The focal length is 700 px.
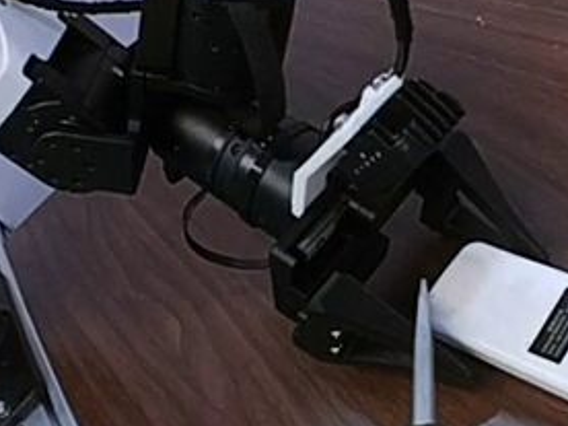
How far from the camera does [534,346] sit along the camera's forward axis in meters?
0.288

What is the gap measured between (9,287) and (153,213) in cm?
16.4

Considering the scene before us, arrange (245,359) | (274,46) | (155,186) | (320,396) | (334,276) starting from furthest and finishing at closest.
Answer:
(155,186), (245,359), (320,396), (274,46), (334,276)

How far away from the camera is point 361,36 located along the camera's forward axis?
57.8cm

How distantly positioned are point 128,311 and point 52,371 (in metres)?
0.077

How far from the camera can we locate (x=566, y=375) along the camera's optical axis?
0.271 metres

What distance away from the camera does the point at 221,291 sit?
44.9 centimetres

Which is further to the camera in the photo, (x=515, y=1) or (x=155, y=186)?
(x=155, y=186)

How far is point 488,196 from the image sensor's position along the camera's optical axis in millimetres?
326

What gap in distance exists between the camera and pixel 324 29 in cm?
61.6

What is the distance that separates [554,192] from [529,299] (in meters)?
0.084

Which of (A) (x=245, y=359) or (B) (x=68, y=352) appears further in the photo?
(B) (x=68, y=352)

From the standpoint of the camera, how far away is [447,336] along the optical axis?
319mm

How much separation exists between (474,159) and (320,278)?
0.309 feet

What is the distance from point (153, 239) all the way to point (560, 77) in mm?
317

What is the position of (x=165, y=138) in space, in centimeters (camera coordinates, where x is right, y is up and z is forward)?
(-6.2, 3.8, 36.1)

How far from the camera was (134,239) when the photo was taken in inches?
21.44

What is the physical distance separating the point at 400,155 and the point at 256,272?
0.681 ft

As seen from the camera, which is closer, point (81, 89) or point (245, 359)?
point (81, 89)

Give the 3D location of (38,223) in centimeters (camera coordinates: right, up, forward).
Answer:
(-24.0, -0.9, 65.6)

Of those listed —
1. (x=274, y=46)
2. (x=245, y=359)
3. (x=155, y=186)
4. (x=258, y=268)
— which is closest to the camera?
(x=274, y=46)

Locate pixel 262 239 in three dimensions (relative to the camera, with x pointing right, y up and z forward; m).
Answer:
(-0.014, -0.018, 0.463)

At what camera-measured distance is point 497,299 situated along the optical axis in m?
0.314
